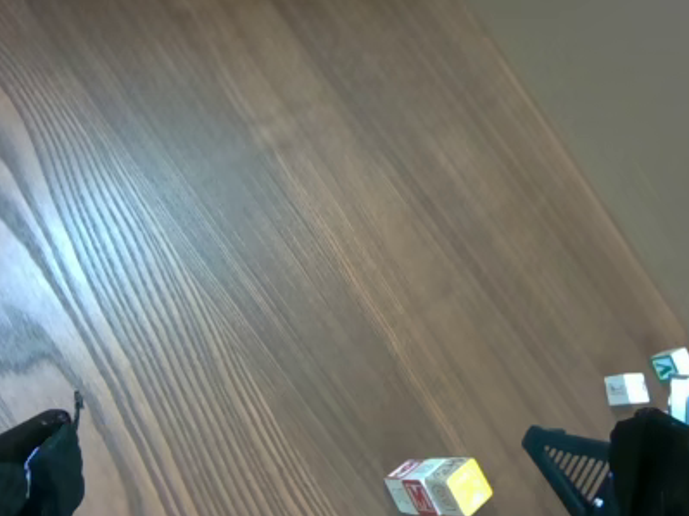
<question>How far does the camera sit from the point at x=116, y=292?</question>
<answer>424mm</answer>
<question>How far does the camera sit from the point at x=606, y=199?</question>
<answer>701mm</answer>
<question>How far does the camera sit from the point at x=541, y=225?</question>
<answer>643mm</answer>
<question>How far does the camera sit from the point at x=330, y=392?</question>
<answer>472mm</answer>
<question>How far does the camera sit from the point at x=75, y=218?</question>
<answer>427mm</answer>
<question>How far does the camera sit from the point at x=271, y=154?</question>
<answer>518mm</answer>
